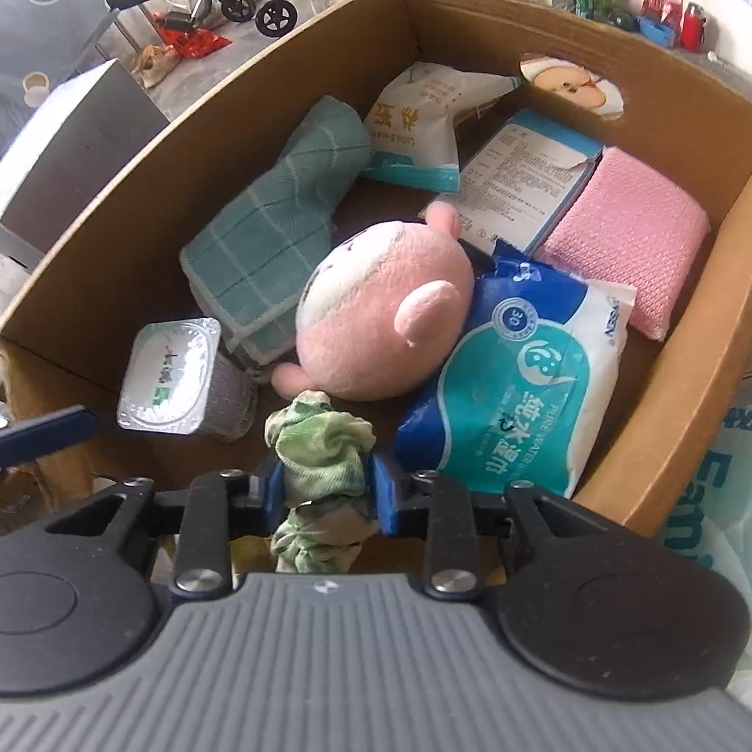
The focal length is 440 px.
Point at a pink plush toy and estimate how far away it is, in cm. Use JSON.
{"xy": [383, 309], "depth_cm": 18.0}
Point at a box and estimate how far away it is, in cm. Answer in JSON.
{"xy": [110, 280], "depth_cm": 23.6}
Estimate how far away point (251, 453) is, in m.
0.241
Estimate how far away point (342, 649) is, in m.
0.045
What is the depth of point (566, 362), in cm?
17.0
